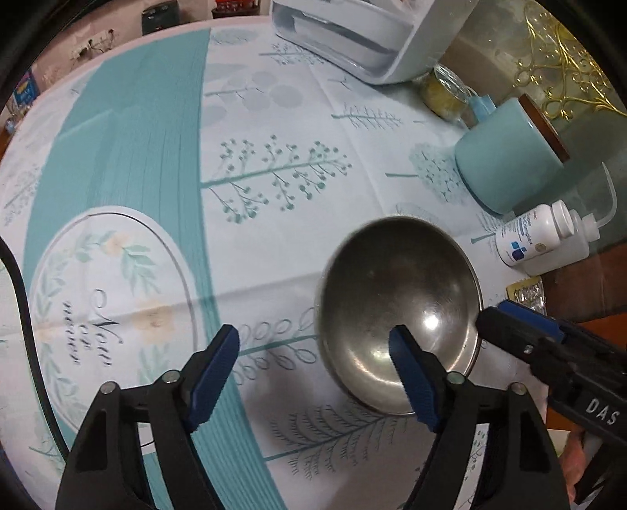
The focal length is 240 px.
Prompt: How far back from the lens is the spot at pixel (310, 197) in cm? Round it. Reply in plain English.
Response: 18 centimetres.

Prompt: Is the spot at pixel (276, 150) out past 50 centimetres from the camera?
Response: no

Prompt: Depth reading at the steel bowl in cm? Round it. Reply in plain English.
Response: 13 centimetres, roughly.

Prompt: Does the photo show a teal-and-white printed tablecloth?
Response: yes

